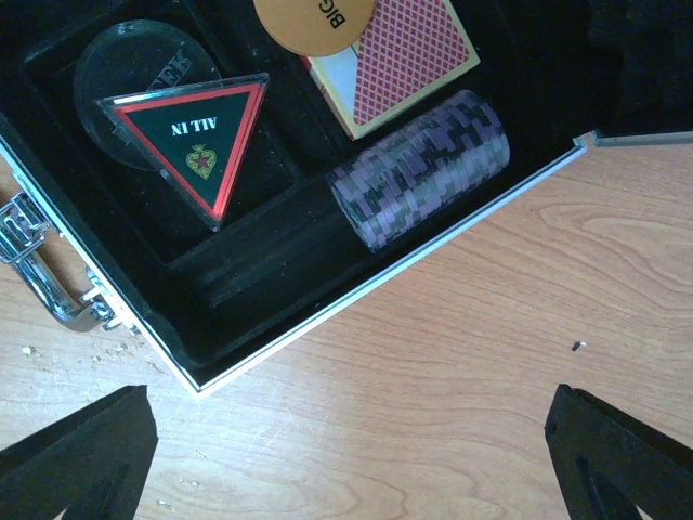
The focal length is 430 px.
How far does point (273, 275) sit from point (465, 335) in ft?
0.358

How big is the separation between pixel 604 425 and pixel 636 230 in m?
0.205

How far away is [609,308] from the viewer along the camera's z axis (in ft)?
0.792

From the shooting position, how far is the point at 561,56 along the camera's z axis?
17.0 centimetres

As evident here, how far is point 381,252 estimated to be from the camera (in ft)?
0.618

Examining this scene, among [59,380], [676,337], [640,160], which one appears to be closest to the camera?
[59,380]

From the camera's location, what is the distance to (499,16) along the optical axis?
16.9 cm

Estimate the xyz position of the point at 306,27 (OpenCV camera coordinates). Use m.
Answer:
(-0.016, -0.093, 0.168)

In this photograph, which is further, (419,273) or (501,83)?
(419,273)

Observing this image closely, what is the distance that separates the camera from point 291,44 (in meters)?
0.169

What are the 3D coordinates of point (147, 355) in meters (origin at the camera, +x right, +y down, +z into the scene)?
(-0.100, 0.048, 0.211)

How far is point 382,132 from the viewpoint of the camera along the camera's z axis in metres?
0.185

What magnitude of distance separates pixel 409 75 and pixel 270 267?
107 mm

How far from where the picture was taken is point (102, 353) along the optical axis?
0.208m

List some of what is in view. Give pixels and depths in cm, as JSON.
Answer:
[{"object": "open case", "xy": [271, 287], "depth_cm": 20.3}]

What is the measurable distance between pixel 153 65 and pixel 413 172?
0.120m

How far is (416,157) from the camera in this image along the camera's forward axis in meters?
0.169

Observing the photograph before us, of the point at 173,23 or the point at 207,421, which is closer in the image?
the point at 173,23
